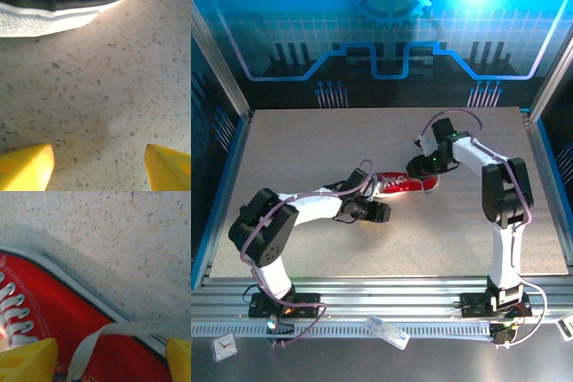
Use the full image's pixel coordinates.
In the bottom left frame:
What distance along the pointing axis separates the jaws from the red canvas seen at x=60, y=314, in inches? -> 1.2 in
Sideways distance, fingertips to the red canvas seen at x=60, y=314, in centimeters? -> Left by 3.9 cm
